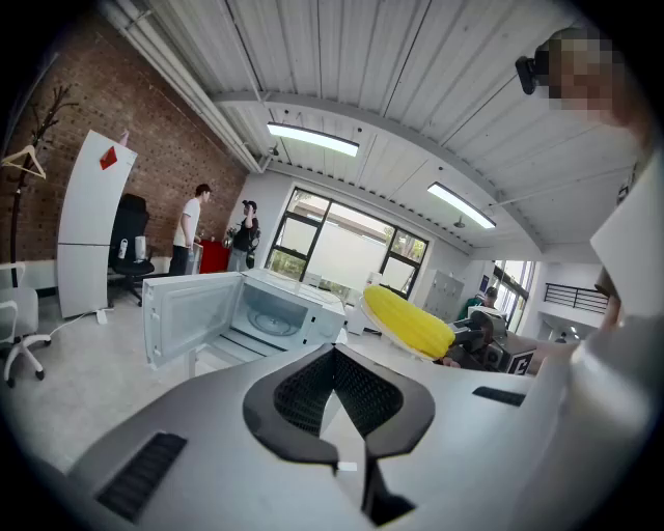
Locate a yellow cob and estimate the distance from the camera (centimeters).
[407, 318], 20 centimeters
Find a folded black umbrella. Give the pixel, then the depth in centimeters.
The camera can't see the folded black umbrella from here.
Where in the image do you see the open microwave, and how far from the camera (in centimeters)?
[265, 310], 79 centimeters
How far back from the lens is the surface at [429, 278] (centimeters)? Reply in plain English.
Somewhere near 307 centimeters.
